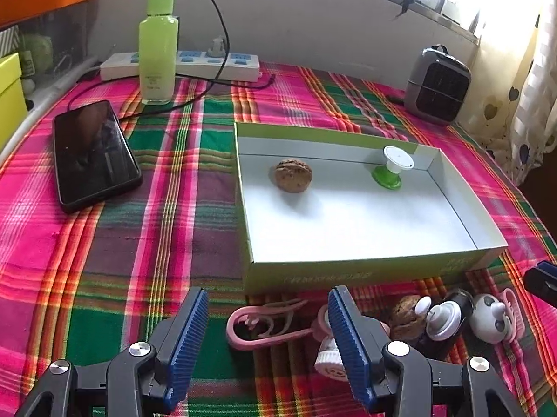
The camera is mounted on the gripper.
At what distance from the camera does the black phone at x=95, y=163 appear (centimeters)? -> Around 21.4 cm.
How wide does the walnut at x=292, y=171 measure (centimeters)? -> Approximately 3.0 cm.
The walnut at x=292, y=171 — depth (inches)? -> Its depth is about 8.9 in.
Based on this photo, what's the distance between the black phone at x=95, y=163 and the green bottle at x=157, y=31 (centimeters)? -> Roughly 16.7 cm.
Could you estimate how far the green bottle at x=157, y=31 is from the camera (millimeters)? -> 251 mm.
